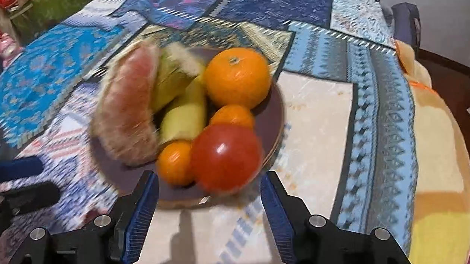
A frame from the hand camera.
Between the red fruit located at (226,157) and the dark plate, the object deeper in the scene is the dark plate.
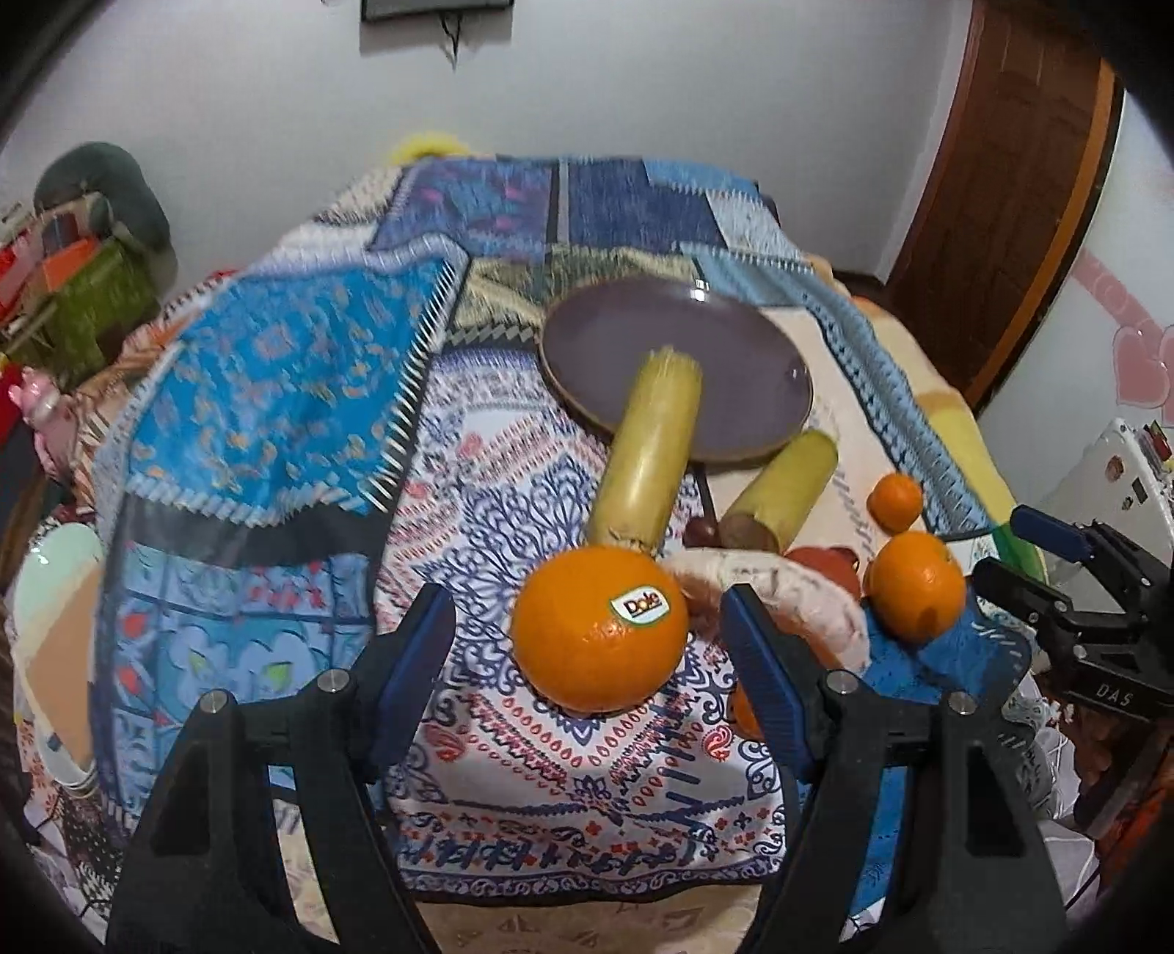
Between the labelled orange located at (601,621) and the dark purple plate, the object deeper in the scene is the dark purple plate.
